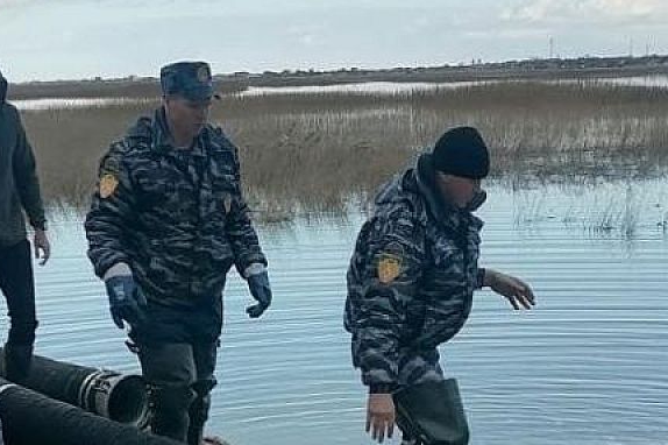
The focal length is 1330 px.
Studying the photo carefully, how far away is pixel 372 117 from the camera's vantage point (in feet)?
105

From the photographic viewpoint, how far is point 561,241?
50.3 feet

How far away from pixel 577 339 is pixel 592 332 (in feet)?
0.92

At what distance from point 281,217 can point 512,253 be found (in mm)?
4596

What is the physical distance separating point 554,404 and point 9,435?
4.07 metres

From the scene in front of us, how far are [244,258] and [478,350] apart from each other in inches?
174

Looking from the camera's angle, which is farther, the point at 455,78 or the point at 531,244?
the point at 455,78

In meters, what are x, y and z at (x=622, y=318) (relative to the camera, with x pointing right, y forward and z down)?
(2.39, 11.18, 0.80)

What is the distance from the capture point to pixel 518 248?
1484cm

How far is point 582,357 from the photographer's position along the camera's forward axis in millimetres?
9977

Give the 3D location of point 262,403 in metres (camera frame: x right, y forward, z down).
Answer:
(-0.48, 8.94, 1.22)

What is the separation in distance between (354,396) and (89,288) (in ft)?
16.2

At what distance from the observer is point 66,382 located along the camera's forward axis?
748 centimetres

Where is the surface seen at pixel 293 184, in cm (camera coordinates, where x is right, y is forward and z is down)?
(-64, 2124, -60)

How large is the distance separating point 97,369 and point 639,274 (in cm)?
698

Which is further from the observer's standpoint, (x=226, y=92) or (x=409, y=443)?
(x=226, y=92)

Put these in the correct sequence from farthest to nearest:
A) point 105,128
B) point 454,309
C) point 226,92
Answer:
1. point 226,92
2. point 105,128
3. point 454,309

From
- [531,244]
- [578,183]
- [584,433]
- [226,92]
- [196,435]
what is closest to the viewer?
[196,435]

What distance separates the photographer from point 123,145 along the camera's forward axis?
5988 mm

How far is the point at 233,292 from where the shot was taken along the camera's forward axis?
503 inches

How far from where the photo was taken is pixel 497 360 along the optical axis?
9949mm

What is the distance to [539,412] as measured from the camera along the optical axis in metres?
8.59

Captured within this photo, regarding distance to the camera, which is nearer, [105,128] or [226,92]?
[105,128]
